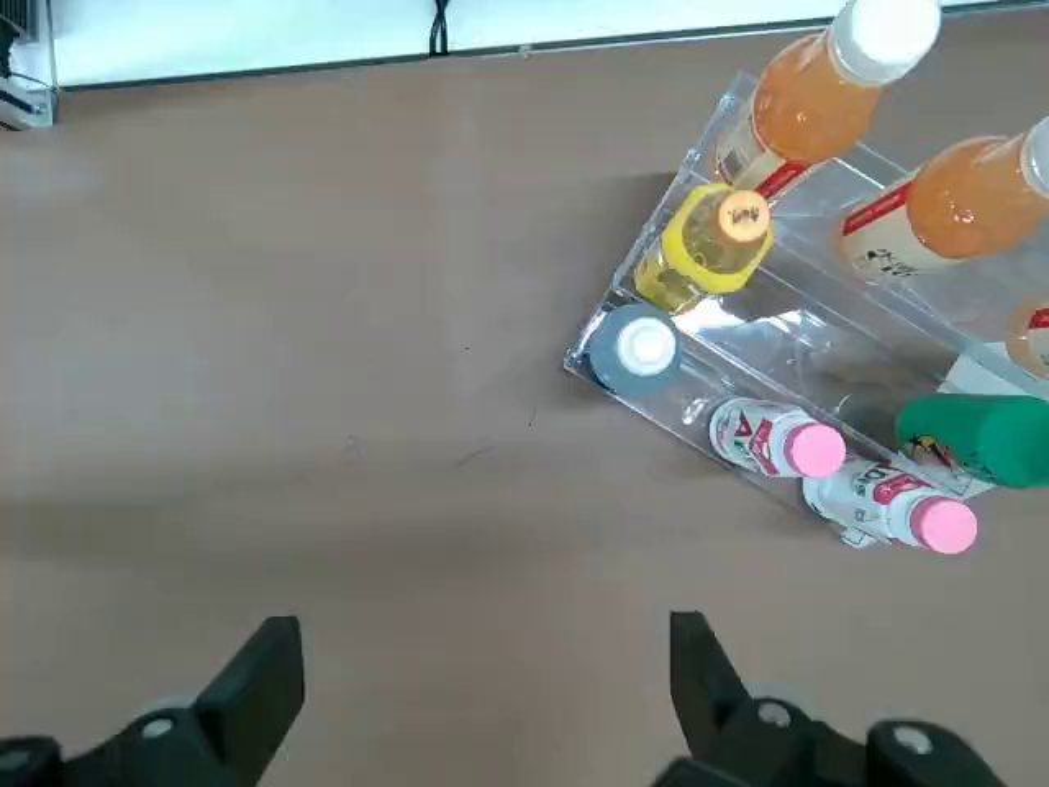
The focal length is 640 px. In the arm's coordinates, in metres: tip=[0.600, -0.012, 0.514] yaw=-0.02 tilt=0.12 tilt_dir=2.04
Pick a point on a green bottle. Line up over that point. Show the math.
Green bottle: pixel (995, 435)
Where the gripper would land: (548, 444)
Gap right in the picture ≈ 0.313 m
Gap up in the picture ≈ 0.022 m
Picture right, in the arm's axes = (cos(yaw), sin(yaw)) = (cos(-0.02), sin(-0.02)) = (1.000, -0.020)
Picture up, in the arm's axes = (-sin(yaw), cos(yaw)) = (0.020, 1.000)
Move = gap right * picture right + gap up * picture up = 0.313 * (1.000, -0.020) + 0.022 * (0.020, 1.000) = (0.313, 0.016) m
Goal = tip + move = (0.600, -0.012) + (0.313, 0.016) = (0.913, 0.004) m
Distance to move = sqrt(0.313^2 + 0.016^2) = 0.313 m
Lined up before the move (within 0.02 m)? 0.313 >= 0.02, so no
